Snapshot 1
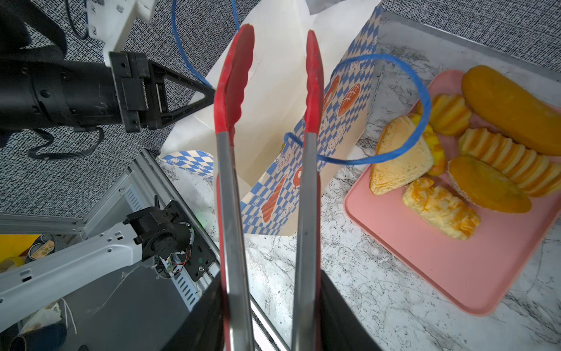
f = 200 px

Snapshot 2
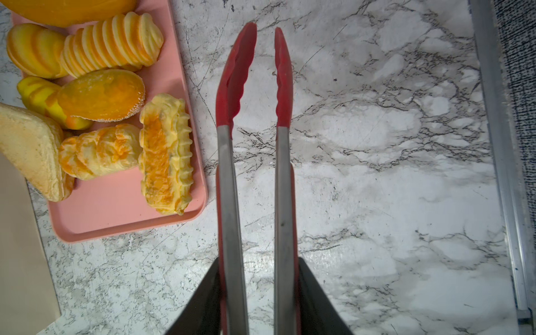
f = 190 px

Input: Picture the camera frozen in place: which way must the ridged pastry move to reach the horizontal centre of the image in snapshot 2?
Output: right
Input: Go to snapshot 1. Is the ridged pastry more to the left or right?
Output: right
